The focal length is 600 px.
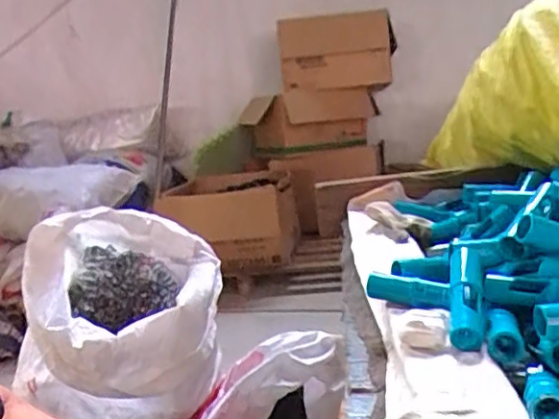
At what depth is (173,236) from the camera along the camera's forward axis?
120.3cm

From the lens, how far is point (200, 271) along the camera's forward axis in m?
1.06

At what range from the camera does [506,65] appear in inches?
34.75

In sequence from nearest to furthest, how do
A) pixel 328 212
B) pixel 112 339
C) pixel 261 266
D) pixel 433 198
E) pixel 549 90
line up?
pixel 549 90
pixel 112 339
pixel 433 198
pixel 328 212
pixel 261 266

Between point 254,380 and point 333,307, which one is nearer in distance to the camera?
point 254,380

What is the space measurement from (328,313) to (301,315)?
0.15 m

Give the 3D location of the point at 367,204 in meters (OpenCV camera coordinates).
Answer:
(0.144, -0.009, 0.977)

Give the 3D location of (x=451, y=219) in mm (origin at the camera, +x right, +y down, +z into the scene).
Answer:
(267, 16, 924)

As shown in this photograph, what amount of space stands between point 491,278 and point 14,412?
456 mm

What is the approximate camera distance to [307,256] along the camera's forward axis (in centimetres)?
262.6

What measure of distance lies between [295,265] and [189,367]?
172.1cm

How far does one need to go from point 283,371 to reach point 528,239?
601 mm

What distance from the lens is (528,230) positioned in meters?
0.59

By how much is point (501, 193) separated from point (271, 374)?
0.53m

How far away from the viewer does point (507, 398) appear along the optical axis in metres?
0.46

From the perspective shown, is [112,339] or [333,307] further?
[333,307]

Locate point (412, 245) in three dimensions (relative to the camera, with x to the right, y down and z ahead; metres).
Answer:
(0.200, 0.054, 0.896)

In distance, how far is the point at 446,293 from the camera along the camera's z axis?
62.1 cm

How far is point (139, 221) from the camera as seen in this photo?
3.882 ft

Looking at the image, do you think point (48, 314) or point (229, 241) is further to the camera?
point (229, 241)

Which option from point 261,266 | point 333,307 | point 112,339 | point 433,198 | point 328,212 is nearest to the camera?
point 112,339

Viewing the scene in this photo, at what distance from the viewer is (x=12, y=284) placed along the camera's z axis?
2622 mm

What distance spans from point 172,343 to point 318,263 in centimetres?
171.8
